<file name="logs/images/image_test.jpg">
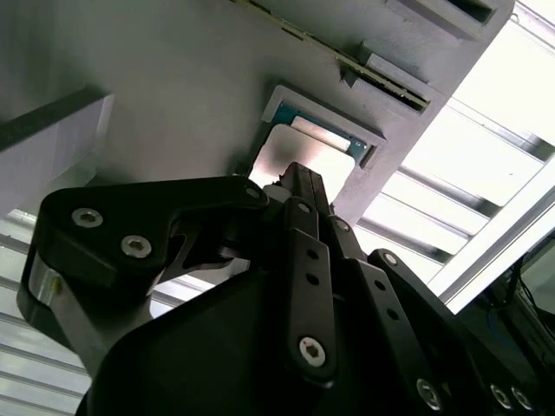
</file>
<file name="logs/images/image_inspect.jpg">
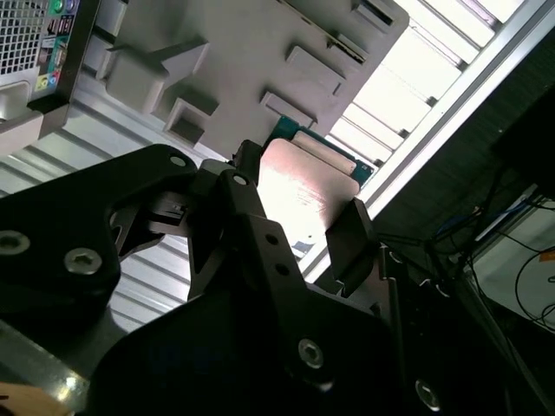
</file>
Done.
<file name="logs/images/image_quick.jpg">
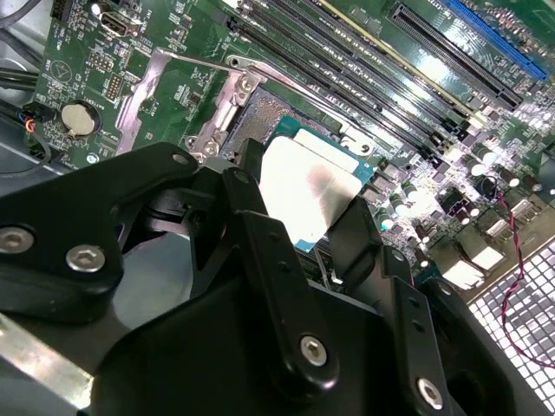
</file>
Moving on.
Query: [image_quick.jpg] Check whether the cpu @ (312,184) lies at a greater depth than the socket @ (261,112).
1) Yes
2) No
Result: 2) No
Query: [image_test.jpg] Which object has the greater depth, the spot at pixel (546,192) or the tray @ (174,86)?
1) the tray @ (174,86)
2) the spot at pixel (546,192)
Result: 2) the spot at pixel (546,192)
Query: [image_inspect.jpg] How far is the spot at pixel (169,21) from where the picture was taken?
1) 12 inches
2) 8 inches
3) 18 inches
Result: 1) 12 inches
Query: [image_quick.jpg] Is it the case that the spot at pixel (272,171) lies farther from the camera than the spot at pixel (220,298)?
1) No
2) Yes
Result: 2) Yes
